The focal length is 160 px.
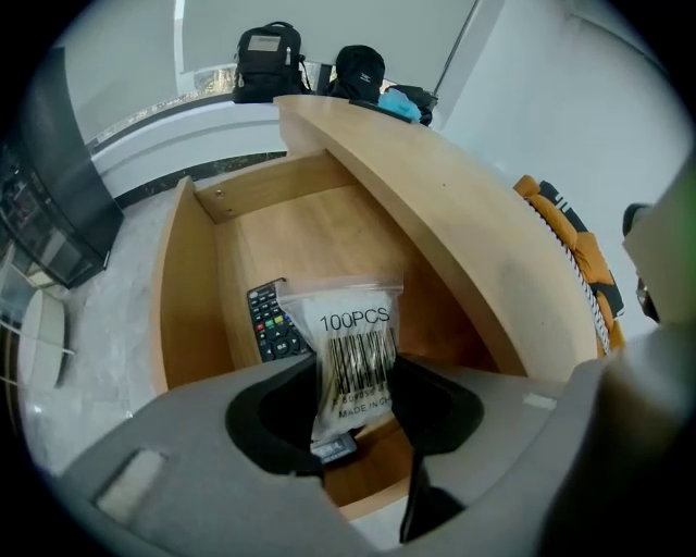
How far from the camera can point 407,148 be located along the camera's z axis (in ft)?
0.570

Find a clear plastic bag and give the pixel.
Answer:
[353, 332]

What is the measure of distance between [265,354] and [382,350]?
11.2cm

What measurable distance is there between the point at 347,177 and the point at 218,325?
0.933 feet

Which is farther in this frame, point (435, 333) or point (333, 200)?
point (333, 200)

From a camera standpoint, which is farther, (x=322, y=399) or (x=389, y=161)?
(x=389, y=161)

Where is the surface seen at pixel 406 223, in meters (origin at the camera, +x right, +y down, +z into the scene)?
(0.036, -0.034, 0.101)

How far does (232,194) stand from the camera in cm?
18.5

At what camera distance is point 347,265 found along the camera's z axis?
0.202 meters

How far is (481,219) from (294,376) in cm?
17.7

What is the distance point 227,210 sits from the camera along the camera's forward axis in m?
0.201

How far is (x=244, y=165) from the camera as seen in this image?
0.780 metres

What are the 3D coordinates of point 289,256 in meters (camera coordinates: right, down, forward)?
(-0.077, -0.026, 0.201)

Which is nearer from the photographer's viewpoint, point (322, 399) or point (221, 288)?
point (322, 399)

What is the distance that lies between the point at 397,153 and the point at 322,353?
0.196 metres

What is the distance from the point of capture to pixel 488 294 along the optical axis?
72mm

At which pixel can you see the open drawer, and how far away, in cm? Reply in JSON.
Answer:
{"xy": [197, 284], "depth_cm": 13.0}

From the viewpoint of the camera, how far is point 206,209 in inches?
7.05

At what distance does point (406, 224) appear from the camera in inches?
3.97
